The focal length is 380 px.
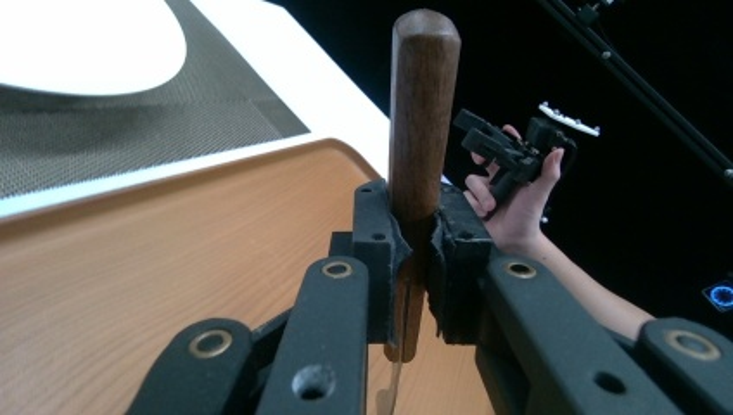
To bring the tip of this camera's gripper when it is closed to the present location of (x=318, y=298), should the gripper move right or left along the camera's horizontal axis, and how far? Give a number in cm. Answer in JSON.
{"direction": "left", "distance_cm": 1.8}

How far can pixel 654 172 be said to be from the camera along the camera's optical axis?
105.4 centimetres

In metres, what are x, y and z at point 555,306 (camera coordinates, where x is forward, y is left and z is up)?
(0.062, -0.032, -0.017)

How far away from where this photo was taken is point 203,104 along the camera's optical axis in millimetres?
303

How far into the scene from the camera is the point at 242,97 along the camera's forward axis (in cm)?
34.9

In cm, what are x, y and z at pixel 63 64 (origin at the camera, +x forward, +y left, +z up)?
(21.7, 17.7, 8.3)

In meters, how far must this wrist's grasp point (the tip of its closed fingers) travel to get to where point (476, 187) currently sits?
0.438

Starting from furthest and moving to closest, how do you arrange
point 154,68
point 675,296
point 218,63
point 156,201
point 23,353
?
point 675,296 > point 218,63 > point 154,68 > point 156,201 > point 23,353

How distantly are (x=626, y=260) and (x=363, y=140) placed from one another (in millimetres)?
1093

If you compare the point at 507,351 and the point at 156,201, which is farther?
the point at 156,201

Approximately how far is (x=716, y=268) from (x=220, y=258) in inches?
54.64

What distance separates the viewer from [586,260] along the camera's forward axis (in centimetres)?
121.1

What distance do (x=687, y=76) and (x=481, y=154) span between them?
0.902 m

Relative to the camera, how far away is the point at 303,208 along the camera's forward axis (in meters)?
0.295

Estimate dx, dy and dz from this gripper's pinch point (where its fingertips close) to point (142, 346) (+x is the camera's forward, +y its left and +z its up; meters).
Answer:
(0.046, 0.105, -0.057)

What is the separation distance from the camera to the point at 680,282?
1119mm

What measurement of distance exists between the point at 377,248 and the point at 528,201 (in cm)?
44.0

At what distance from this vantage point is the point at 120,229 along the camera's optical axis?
7.24 inches

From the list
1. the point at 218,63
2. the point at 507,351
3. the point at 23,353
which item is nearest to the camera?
the point at 507,351

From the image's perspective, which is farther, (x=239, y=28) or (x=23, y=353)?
(x=239, y=28)

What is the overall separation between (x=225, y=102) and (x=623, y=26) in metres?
1.111

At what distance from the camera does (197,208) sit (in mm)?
225

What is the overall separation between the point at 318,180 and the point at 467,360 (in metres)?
0.198

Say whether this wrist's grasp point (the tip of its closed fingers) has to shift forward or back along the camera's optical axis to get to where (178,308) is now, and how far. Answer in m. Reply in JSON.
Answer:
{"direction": "forward", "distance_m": 0.067}

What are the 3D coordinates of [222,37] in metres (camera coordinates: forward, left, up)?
(0.402, 0.155, 0.184)

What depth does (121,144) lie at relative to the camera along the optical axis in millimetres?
224

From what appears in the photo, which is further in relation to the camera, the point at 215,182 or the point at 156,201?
the point at 215,182
